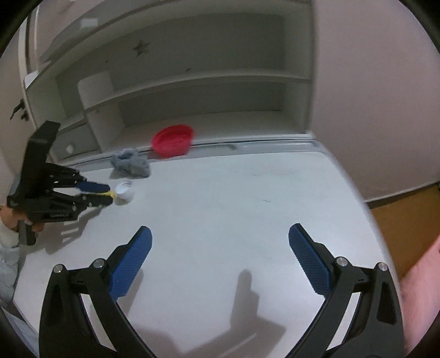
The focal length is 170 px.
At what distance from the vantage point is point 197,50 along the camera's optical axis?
32.6 cm

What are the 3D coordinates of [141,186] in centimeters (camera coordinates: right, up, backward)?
(-13.1, -0.8, -25.4)

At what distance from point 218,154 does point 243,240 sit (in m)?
0.166

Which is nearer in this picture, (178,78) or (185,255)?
(185,255)

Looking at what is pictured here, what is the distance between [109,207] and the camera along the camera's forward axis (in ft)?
0.741

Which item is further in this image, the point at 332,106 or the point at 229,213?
the point at 332,106

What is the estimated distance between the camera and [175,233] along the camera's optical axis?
0.625ft

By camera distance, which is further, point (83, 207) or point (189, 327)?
point (83, 207)

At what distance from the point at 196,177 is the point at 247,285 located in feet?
0.558

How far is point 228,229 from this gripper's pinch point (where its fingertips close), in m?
0.065

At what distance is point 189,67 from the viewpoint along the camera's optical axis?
0.357m

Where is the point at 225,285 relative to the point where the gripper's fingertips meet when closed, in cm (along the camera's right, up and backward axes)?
(0.1, -6.4, -1.4)

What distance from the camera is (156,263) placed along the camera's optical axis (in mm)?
162

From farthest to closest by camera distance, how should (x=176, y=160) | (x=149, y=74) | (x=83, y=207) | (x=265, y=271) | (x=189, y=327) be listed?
1. (x=149, y=74)
2. (x=176, y=160)
3. (x=83, y=207)
4. (x=265, y=271)
5. (x=189, y=327)

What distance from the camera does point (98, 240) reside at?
0.182 metres

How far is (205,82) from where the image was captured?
10.73 inches

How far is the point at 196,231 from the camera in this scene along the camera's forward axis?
19.1cm

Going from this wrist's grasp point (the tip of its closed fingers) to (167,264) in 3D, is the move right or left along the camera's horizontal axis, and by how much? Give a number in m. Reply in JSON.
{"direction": "left", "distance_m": 0.060}

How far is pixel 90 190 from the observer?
221 mm

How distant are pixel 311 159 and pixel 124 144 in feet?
1.376

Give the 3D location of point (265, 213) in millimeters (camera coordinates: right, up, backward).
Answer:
(53, -39, -202)

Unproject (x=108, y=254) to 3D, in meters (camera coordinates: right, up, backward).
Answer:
(-0.145, -0.093, -0.167)

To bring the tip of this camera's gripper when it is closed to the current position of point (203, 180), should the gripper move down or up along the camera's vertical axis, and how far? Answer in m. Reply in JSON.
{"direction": "up", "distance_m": 0.038}

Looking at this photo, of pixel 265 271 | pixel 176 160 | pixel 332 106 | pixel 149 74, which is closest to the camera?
pixel 265 271

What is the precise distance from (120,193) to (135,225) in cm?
5.9

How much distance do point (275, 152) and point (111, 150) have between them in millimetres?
374

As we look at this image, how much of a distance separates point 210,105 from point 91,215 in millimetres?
386
